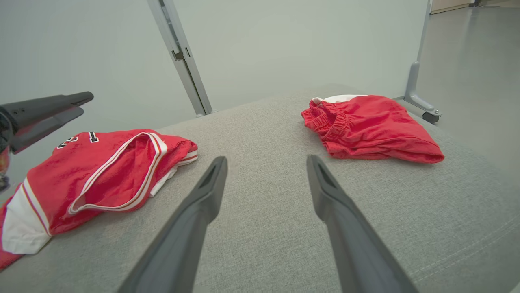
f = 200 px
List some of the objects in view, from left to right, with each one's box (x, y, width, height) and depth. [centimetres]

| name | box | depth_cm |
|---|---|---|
| red basketball jersey | [0, 130, 197, 139] | 30.3 |
| white partition panel | [0, 0, 195, 184] | 69.4 |
| white partition panel | [165, 0, 262, 110] | 78.1 |

